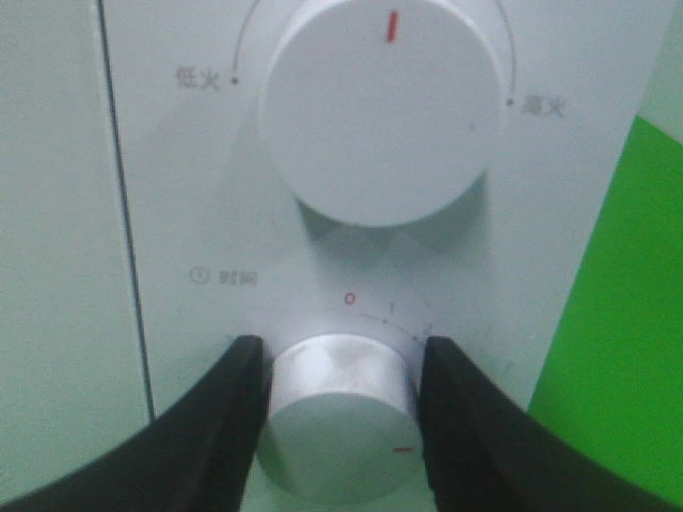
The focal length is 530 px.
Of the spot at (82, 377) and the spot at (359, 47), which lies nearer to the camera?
the spot at (359, 47)
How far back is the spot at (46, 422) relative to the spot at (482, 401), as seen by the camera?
It's 4 centimetres farther away.
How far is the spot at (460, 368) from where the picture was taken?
Its depth is about 10 centimetres.
